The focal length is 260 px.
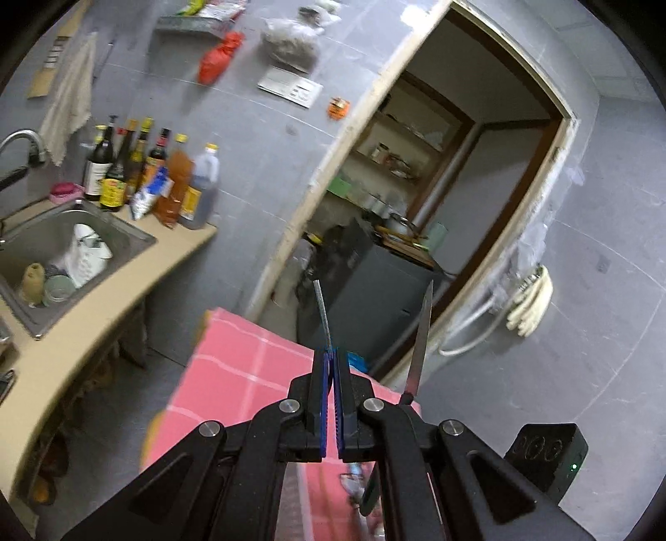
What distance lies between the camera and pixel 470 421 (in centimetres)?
74.1

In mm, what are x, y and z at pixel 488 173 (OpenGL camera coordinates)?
(1006, 731, -1264)

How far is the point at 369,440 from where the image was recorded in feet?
0.223

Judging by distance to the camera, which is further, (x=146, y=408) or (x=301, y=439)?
(x=146, y=408)

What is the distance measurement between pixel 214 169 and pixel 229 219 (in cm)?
18.2

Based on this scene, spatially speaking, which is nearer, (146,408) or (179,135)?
(179,135)

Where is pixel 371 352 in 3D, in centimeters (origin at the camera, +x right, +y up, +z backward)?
(25.6, -38.6, -150.8)

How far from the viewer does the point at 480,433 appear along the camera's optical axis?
0.676 metres

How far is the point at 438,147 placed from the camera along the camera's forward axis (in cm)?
169.0

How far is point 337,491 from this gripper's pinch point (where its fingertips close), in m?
0.318

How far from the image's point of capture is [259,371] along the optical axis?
39.8cm

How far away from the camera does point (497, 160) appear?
120.0 cm

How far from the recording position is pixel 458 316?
934mm

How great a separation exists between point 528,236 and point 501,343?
0.409 m

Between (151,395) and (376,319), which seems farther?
(376,319)

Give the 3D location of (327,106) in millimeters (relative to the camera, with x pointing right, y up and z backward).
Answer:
(-5, 522, -594)

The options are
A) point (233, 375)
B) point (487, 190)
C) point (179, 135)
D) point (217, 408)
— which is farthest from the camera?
point (487, 190)

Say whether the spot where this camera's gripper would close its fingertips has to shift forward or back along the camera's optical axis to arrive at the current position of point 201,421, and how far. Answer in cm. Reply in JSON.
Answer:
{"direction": "forward", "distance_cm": 14.9}

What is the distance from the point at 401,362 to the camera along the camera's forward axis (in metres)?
1.115

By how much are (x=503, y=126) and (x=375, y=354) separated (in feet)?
5.948

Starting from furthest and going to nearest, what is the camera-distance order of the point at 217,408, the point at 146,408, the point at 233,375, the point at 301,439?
1. the point at 146,408
2. the point at 233,375
3. the point at 217,408
4. the point at 301,439

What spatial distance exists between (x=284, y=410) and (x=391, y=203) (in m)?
2.131

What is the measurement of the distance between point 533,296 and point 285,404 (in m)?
0.898

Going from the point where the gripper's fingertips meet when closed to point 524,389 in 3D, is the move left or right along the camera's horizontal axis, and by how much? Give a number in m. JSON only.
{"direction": "right", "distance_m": 0.637}

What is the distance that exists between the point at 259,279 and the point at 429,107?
1.941 meters

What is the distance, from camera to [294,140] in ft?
2.112

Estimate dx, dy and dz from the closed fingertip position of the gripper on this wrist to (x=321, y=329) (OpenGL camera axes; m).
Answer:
(-0.043, -0.191, -1.277)
